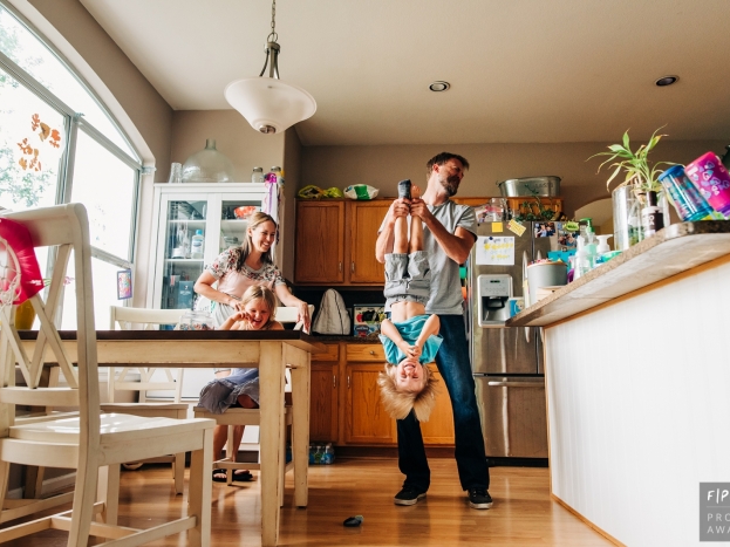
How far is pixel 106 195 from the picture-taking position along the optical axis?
378 cm

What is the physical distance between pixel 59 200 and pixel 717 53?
4.05m

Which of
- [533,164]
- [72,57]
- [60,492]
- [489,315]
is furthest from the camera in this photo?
[533,164]

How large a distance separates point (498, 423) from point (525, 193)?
1.91m

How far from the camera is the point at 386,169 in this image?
5.07 metres

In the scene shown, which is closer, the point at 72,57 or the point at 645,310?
the point at 645,310

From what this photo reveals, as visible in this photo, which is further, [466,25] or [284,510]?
[466,25]

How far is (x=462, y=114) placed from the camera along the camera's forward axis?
4430 millimetres

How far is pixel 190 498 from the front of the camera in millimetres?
1551

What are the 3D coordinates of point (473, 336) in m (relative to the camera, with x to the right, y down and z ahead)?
(0.76, 0.44, 3.91)

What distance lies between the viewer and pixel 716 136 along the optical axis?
480cm

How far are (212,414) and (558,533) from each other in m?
1.42

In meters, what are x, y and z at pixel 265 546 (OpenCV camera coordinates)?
(-0.31, 0.86, 1.77)

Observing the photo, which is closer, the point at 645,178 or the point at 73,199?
the point at 645,178

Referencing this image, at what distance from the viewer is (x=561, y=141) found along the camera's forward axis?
4.95m

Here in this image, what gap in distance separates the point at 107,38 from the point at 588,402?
11.1ft

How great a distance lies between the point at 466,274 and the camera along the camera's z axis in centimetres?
421

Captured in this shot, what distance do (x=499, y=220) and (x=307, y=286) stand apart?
1699 mm

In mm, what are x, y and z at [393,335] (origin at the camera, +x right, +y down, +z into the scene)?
(109, 241, 2189)

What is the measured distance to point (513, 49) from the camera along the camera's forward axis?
11.5 ft

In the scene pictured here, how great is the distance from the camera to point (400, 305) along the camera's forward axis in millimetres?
2259

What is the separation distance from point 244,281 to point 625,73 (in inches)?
113

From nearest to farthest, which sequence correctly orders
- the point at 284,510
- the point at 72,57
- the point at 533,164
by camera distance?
the point at 284,510 < the point at 72,57 < the point at 533,164
